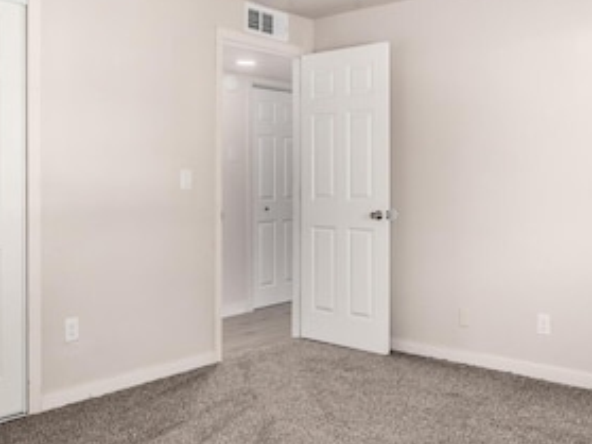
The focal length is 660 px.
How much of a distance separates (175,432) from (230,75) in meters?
3.67

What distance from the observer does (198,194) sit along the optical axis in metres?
4.16

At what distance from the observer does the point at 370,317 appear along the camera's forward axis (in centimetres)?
441

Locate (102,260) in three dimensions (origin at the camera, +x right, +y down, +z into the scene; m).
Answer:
(-1.03, 0.20, 3.73)

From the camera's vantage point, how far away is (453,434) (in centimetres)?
298

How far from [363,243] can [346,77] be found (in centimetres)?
115

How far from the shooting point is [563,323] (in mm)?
3660

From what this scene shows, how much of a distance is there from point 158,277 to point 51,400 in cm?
84

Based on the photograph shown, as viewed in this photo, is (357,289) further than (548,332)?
Yes

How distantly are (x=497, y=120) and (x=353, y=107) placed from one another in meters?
1.02

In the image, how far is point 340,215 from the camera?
15.0 ft

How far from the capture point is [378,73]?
428 centimetres

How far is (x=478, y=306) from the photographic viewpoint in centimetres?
405

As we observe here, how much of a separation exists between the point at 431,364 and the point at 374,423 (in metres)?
1.09

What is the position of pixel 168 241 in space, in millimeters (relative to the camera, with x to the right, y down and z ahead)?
(-738, 104, 4024)

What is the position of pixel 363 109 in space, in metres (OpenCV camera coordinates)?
(0.47, -0.77, 4.38)

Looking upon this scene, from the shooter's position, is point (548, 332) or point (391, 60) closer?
point (548, 332)

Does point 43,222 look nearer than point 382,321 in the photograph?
Yes

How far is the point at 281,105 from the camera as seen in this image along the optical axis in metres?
6.47

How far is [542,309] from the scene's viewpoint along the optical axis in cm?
375

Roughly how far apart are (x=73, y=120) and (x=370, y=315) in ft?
7.21
